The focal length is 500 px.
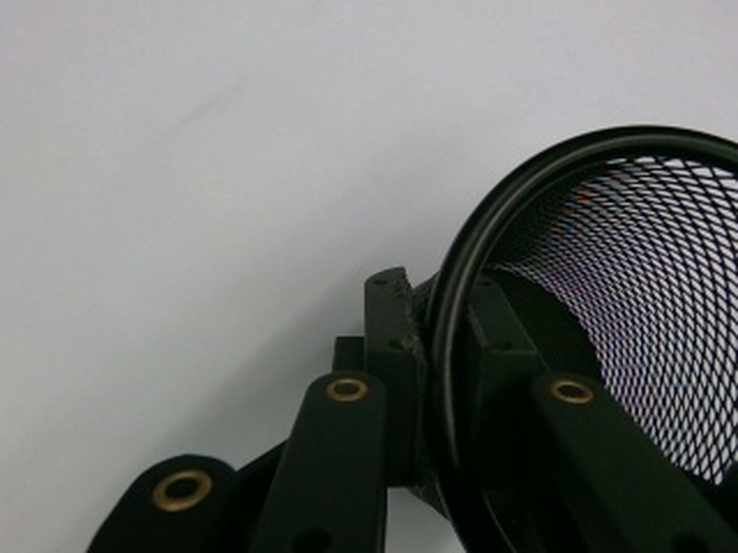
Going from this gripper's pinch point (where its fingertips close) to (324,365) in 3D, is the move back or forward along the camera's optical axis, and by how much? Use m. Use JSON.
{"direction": "forward", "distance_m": 0.088}

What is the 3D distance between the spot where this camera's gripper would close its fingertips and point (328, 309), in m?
0.100

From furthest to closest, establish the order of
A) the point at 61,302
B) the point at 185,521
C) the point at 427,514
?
the point at 61,302 > the point at 427,514 > the point at 185,521

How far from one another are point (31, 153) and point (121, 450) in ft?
0.465

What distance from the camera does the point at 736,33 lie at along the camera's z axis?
10.18 inches

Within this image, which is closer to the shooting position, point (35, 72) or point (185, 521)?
point (185, 521)

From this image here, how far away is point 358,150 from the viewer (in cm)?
23.3

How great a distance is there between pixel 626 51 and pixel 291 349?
0.225 m

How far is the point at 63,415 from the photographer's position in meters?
0.194

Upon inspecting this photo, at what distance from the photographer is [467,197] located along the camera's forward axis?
0.742 feet

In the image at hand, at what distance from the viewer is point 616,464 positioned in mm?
55

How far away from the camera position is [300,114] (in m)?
0.239

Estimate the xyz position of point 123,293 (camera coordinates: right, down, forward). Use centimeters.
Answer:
(-10.2, 0.7, 21.0)

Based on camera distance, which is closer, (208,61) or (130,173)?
(130,173)

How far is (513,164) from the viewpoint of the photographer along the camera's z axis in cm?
23.2

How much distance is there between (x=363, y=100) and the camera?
242 millimetres

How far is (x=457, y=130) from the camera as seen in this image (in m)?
0.237

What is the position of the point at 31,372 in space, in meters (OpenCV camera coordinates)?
(-0.133, 0.038, 0.199)

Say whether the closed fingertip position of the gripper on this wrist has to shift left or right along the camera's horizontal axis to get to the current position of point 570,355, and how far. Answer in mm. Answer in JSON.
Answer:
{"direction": "right", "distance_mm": 65}

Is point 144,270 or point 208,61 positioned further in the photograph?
point 208,61

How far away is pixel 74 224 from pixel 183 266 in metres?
0.052

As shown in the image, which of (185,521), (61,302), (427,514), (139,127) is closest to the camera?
(185,521)

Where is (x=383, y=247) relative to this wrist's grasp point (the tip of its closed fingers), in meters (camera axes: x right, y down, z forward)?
(-0.006, -0.020, 0.105)

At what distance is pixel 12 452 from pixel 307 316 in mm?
120

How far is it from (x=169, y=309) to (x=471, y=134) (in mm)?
157

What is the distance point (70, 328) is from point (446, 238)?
0.524 feet

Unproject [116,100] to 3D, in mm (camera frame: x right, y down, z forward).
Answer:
(-120, -84, 240)
